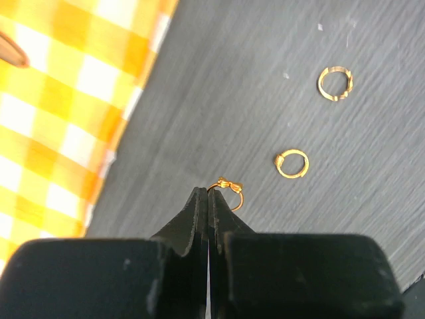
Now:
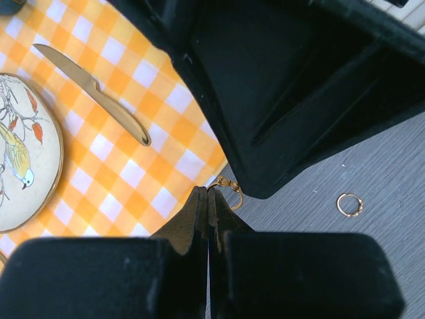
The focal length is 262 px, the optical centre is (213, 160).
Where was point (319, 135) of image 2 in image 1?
moved
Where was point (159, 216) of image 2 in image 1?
[80, 169]
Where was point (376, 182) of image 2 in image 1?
[367, 42]
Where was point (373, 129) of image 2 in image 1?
moved
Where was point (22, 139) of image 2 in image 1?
out of view
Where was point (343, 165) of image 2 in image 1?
[320, 28]
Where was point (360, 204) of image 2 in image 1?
[350, 78]
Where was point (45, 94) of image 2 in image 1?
out of view
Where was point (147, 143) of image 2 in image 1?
[20, 61]
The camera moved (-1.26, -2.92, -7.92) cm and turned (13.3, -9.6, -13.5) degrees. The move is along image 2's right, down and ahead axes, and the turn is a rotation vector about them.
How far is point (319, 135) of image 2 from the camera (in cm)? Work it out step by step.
Same point in image 1: it moved, so can't triangulate
Estimated depth ≈ 9.1 cm
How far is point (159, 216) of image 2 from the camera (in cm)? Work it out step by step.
Same point in image 1: (80, 169)
Lens distortion: small
Corrected for the turn = (80, 169) rotated by (-13.3, 9.6, 13.5) degrees = (123, 203)
Shift in x = 123 − 159 = -36 px
Pixels from centre = 123 − 213 = -90 px
Depth = (focal length × move right − pixels from centre × move ahead) ÷ shift = (262 × (-1.26) − (-90) × (-7.92)) ÷ (-36) = (-330.12 − 712.8) ÷ (-36) = -1042.92 ÷ (-36) = 29.0 cm
